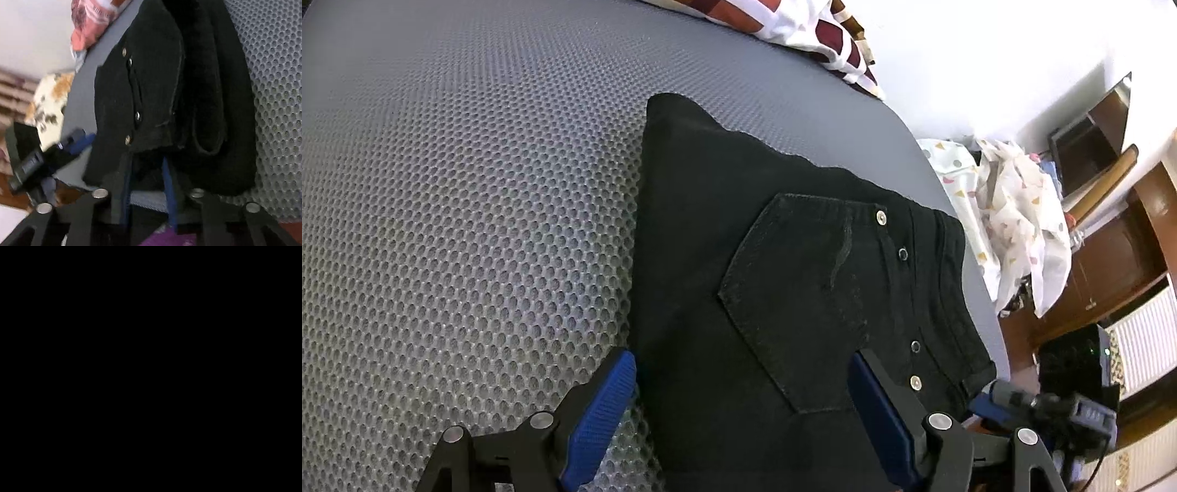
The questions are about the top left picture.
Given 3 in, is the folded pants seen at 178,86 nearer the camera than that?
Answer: No
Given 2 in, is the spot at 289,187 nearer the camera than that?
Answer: No
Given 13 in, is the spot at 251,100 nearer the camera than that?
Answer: Yes
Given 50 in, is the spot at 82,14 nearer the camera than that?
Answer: Yes
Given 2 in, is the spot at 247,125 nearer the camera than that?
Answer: No
